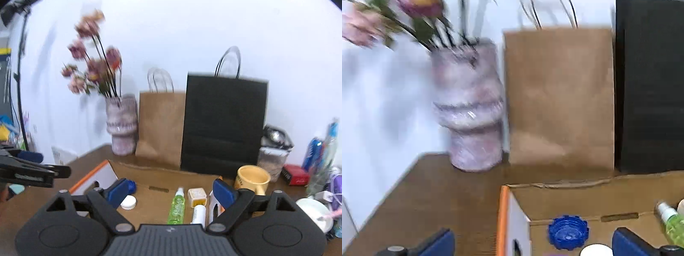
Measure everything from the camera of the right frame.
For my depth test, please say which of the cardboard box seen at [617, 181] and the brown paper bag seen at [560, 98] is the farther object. It's the brown paper bag.
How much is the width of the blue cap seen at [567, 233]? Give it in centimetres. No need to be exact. About 5 cm, judging by the image.
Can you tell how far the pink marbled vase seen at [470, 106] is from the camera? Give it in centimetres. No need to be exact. The depth is 52 cm.
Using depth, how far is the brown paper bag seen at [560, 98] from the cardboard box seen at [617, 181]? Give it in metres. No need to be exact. Around 0.21 m, point to point.
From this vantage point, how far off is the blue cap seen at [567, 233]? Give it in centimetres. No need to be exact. 39 cm, roughly.
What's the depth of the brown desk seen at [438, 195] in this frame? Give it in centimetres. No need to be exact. The depth is 52 cm.
